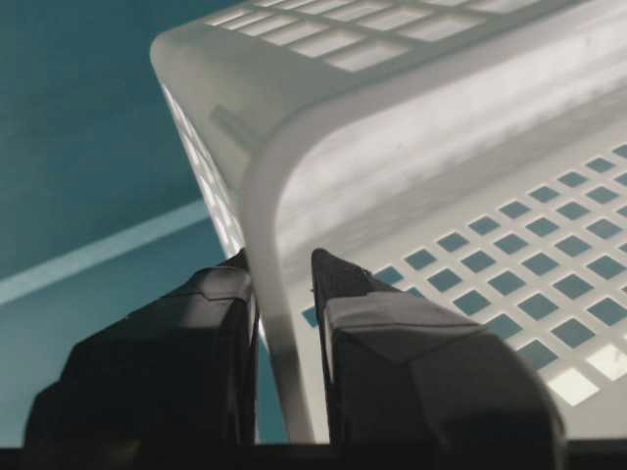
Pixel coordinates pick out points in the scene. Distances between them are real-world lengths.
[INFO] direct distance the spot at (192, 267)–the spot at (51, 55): 14.1 centimetres
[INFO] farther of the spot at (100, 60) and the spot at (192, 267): the spot at (192, 267)
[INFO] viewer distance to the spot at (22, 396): 35.7 centimetres
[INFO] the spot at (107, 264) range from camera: 35.5 centimetres
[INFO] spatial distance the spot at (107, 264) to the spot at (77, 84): 10.1 centimetres
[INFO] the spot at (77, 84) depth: 31.9 centimetres
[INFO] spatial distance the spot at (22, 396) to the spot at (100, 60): 19.5 centimetres
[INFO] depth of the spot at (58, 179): 33.1 centimetres
